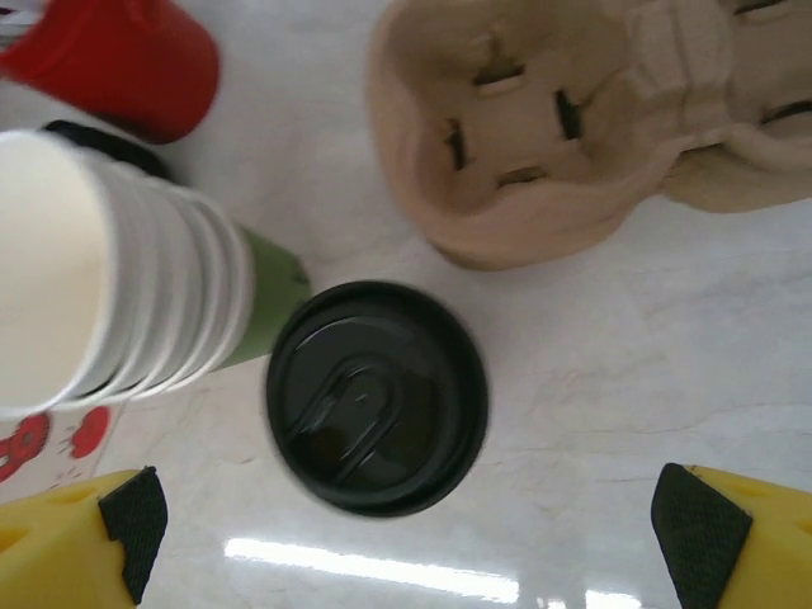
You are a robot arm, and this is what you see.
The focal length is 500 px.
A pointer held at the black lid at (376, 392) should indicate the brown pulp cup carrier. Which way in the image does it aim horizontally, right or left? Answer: right
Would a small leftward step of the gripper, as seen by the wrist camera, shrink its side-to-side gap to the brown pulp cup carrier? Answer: no
